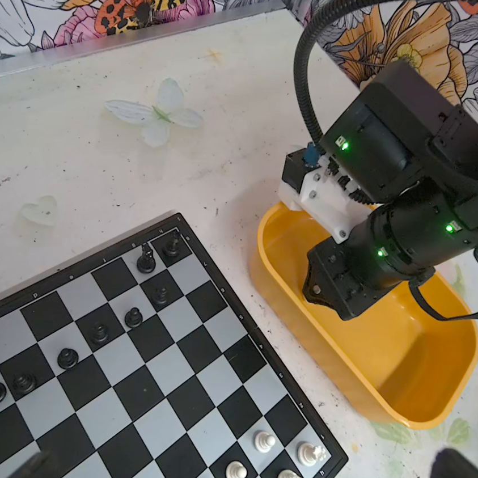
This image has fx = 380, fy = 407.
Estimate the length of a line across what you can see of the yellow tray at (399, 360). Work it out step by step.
True span ≈ 23.5 cm
Opposite edges: (250, 260), (460, 395)
Apparent span = √((460 - 250)² + (395 - 260)²) = 250 px
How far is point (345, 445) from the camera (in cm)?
37.9
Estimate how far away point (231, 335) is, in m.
0.375
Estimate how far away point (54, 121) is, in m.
0.438
